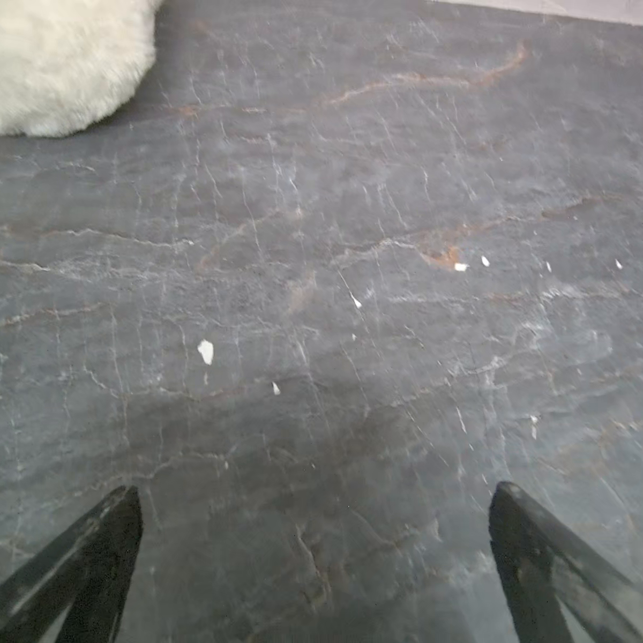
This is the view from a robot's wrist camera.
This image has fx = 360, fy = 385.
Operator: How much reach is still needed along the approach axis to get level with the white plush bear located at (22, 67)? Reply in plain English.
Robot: Only counting the approach direction, the white plush bear located at (22, 67) is forward of the fingertip plane by 5 in.
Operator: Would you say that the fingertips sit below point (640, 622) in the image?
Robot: No.
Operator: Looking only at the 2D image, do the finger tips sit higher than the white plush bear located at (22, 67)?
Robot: No.
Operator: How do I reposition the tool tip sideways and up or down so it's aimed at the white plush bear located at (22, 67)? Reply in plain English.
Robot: In the plane perpendicular to the gripper's axis, the tool must move to align with the white plush bear located at (22, 67) by 5 in to the left and 4 in up.
